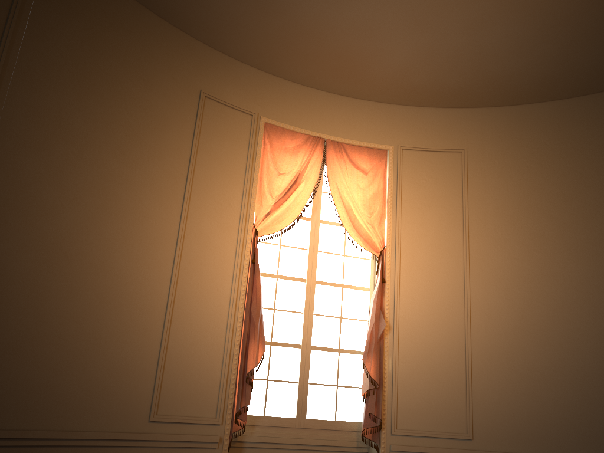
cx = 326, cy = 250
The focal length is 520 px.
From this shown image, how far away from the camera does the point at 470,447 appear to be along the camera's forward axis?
4.49 metres

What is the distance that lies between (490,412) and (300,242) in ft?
7.55

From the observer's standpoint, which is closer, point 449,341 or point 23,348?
point 23,348

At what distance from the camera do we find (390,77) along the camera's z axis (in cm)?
509

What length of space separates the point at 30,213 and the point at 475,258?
12.2 ft

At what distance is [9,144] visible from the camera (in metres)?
3.32

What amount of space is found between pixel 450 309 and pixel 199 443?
2.48 metres

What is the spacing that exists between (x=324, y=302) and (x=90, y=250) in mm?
2133

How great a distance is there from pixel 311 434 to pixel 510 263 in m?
2.41

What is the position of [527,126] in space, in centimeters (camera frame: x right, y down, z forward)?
(203, -126, 530)

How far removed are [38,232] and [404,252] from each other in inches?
122

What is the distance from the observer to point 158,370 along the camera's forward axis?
3.91 metres

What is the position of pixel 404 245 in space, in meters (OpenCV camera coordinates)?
(0.76, -0.05, 5.06)

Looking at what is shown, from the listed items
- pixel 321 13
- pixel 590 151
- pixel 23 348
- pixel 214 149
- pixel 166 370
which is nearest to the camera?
pixel 23 348

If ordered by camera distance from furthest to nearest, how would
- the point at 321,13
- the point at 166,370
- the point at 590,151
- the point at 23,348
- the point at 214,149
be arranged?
the point at 590,151 > the point at 214,149 > the point at 321,13 > the point at 166,370 > the point at 23,348

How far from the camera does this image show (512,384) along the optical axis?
4595mm

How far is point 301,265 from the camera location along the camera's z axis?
197 inches

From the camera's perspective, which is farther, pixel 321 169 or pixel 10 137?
pixel 321 169

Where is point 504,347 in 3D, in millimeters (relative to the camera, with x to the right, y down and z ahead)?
(1598, 872, 4699)

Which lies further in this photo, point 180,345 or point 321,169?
point 321,169

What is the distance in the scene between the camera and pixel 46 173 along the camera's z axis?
3528 mm

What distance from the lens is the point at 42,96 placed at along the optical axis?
3561 millimetres

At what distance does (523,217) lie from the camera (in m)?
5.02
